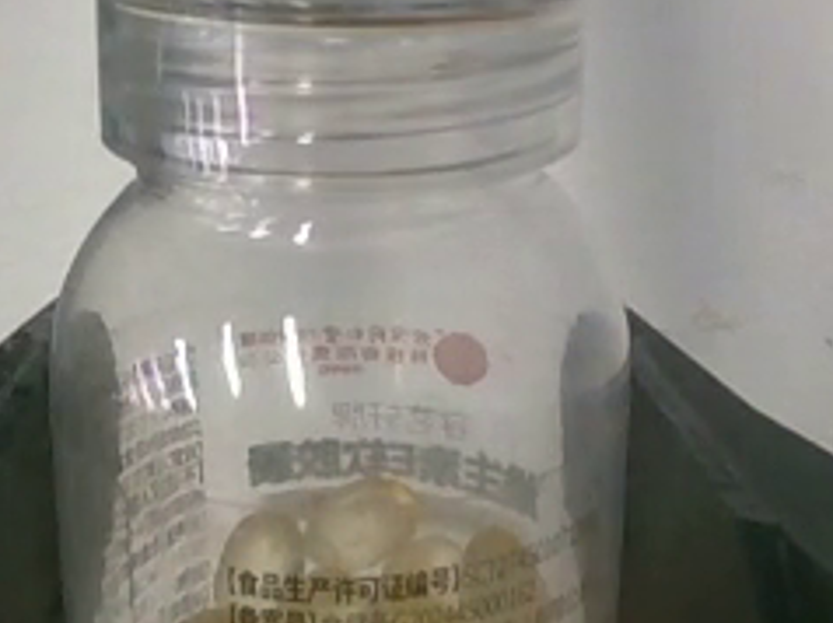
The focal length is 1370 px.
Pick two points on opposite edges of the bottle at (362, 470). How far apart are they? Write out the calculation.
True size ≈ 4.6 cm
Edge pixels: (57, 470), (621, 470)
Size in pixels = 621 − 57 = 564 px
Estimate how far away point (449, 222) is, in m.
0.10
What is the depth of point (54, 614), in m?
0.12
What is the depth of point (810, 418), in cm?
31.3
